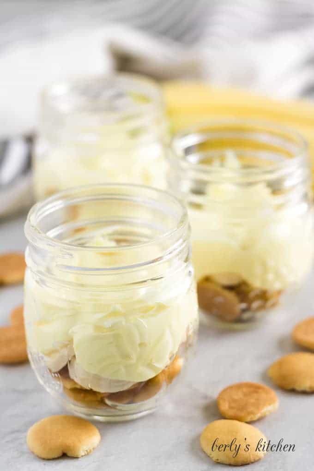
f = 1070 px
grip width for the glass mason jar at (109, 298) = 8.1 cm
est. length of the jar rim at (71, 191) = 8.0 cm
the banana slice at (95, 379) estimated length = 2.9 cm
